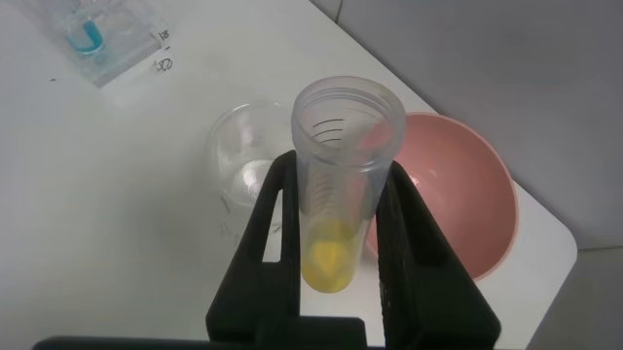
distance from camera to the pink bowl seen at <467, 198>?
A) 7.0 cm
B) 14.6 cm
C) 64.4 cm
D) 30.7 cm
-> D) 30.7 cm
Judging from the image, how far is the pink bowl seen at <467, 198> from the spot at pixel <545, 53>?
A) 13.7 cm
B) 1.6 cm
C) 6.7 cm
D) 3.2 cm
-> A) 13.7 cm
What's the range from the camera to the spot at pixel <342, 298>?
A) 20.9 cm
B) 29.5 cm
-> B) 29.5 cm
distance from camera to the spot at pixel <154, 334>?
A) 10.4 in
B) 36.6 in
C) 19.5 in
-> A) 10.4 in
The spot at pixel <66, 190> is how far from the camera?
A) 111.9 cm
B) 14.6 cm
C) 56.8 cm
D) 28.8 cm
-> D) 28.8 cm
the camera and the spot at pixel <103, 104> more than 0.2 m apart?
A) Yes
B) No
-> A) Yes
